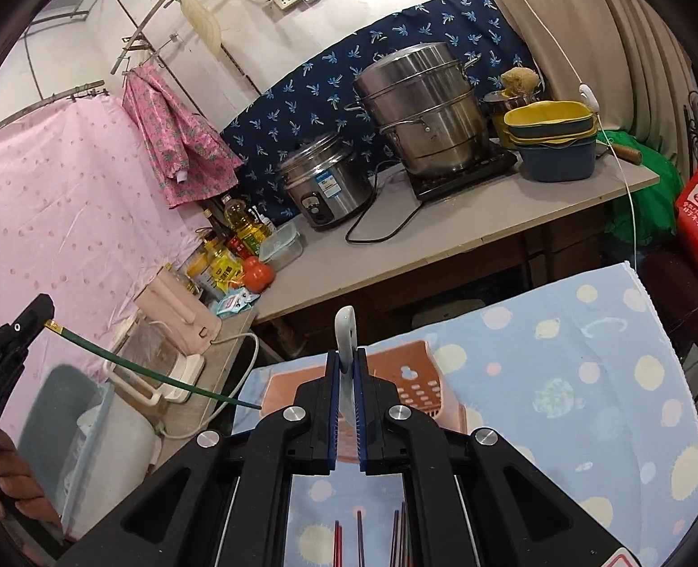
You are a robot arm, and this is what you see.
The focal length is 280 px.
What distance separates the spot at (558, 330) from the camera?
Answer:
around 28.4 centimeters
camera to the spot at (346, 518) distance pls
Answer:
around 25.2 centimeters
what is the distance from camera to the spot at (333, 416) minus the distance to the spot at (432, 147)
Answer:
around -49.4 centimeters
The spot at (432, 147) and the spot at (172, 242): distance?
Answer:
around 98.0 centimeters
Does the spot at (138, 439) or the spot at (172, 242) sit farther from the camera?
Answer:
the spot at (172, 242)
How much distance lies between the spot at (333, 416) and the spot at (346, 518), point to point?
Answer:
around 30.5 centimeters
